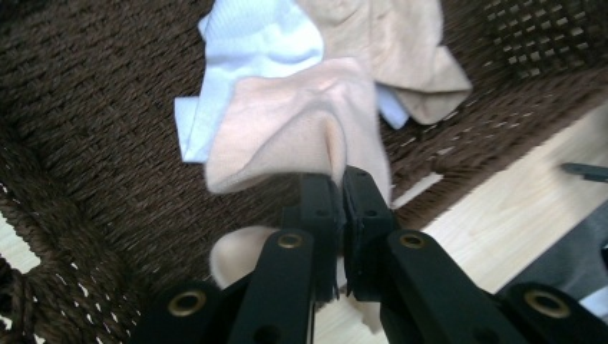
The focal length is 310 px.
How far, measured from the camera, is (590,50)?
22.5cm

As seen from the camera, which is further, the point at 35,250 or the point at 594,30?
the point at 594,30

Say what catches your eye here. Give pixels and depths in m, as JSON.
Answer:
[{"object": "beige sock", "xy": [301, 129], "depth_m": 0.123}, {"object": "white sock", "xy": [258, 43], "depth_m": 0.229}]

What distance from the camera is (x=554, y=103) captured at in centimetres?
20.4

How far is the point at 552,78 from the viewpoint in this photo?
9.67 inches

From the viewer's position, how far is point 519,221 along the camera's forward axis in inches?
12.61

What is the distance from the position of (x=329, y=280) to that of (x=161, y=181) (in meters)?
0.193

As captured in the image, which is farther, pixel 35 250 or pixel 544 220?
pixel 544 220

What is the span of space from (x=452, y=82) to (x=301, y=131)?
7.21 inches

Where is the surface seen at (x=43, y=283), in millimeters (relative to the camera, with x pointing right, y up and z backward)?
(-129, -55, -152)

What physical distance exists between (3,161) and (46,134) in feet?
0.151

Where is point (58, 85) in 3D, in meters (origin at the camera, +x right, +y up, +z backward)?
(-0.174, 0.062, -0.218)

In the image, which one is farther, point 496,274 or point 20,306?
point 496,274

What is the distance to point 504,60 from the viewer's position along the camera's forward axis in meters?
0.292

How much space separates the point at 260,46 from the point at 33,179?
6.78 inches

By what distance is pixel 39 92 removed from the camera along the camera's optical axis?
0.708 ft

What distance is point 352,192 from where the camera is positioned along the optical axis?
0.096 metres

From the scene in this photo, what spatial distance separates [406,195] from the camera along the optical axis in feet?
0.688
